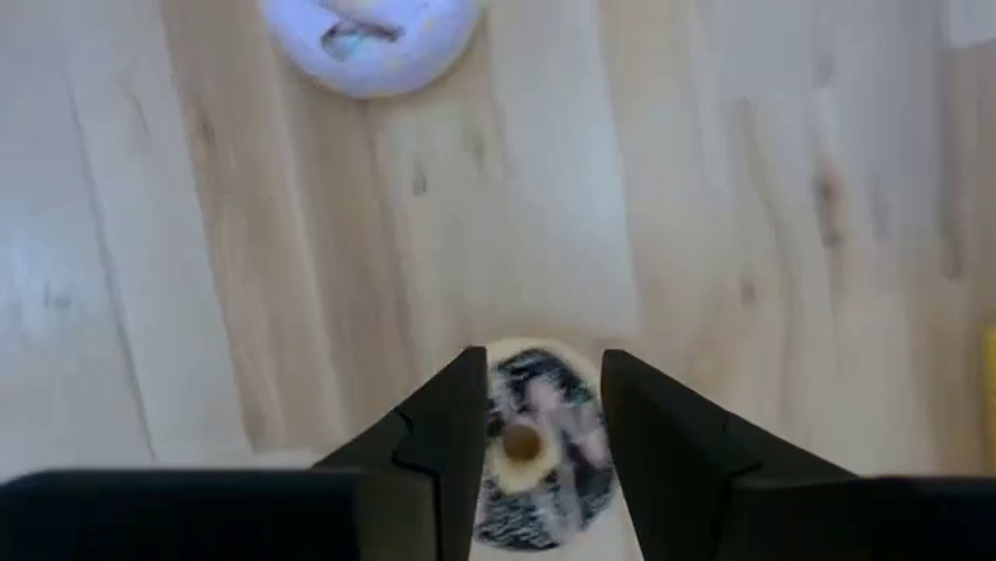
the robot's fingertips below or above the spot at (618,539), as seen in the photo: above
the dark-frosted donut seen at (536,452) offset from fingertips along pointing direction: 5.9 cm
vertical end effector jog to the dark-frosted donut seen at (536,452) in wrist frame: down 7.0 cm
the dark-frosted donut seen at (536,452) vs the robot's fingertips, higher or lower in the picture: lower
